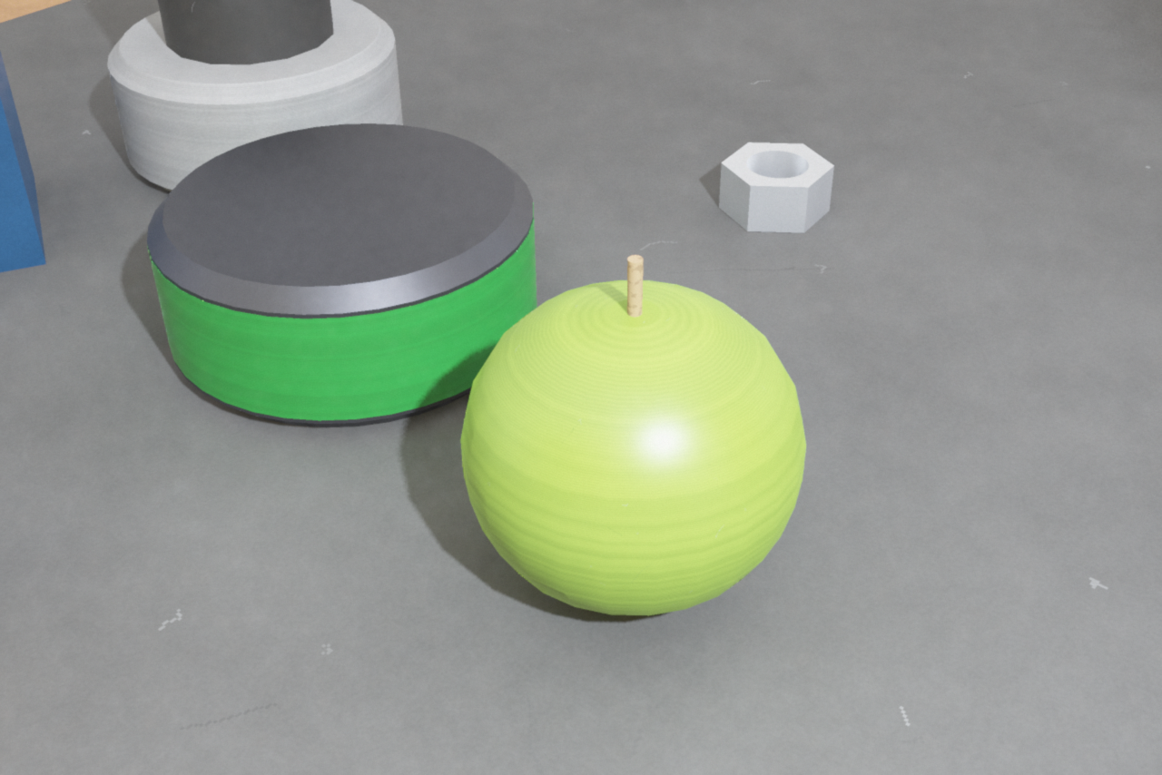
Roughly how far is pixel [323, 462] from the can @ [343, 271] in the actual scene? 0.040 meters
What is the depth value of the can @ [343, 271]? The camera is 0.274 meters from the can @ [343, 271].
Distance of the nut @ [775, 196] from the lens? Estimated at 0.351 meters.
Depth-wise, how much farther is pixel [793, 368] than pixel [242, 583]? That's about 0.055 meters.
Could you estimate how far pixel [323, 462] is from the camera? It's 0.280 meters away.
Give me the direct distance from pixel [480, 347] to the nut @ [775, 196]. About 0.103 meters apart.
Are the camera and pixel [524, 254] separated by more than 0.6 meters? no
